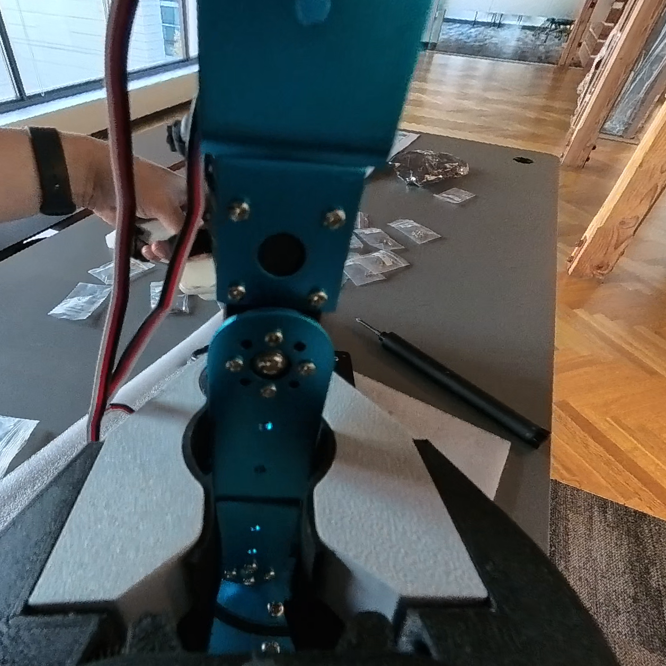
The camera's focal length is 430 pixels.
Check: pixel [663, 29] nearer than 900 cm to camera? Yes.
Check: pixel [215, 608] nearer than 22 cm to camera? Yes.
Check: pixel [567, 550] nearer than 350 cm to camera? Yes.
Check: pixel [398, 246] nearer than 20 cm to camera? No.
Check: pixel [124, 547] nearer than 3.1 cm to camera? No.
Check: pixel [104, 368] nearer than 5 cm to camera? No.
Is distance camera to pixel [17, 52] smaller than 200 cm? No.
How far off is pixel [104, 368] from pixel [215, 608], in centimetres? Digits only. 9.3
